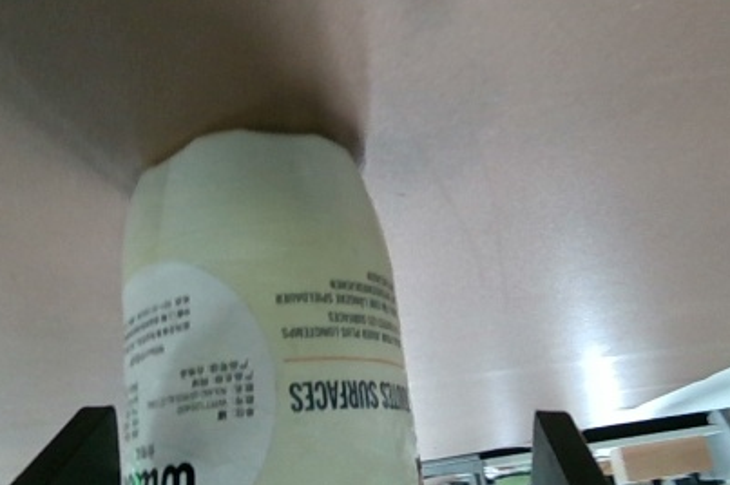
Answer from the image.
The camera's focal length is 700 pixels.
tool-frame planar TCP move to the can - 12mm left, then 21mm up
